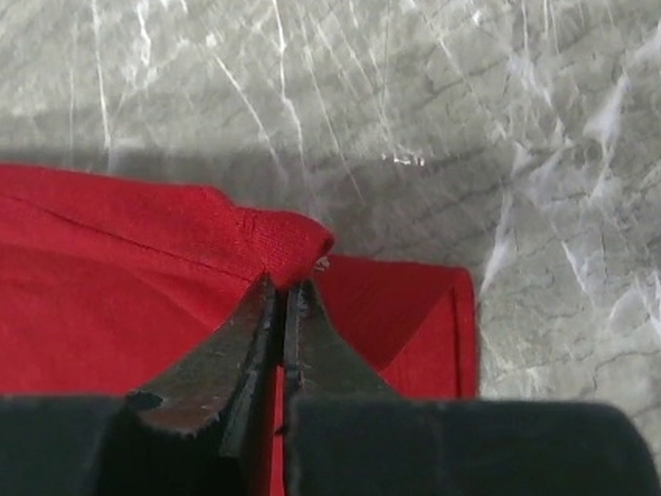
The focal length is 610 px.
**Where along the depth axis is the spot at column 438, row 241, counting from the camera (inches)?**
8.1

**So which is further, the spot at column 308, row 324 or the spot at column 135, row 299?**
spot at column 135, row 299

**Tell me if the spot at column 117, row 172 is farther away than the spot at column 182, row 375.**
yes

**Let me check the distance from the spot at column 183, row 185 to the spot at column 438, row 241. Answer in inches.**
3.9

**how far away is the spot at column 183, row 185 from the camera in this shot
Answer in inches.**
9.3

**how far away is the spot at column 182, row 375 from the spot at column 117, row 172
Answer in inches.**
8.0

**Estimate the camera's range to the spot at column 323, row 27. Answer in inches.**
8.4

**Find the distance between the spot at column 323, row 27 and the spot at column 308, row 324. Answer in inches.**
5.5

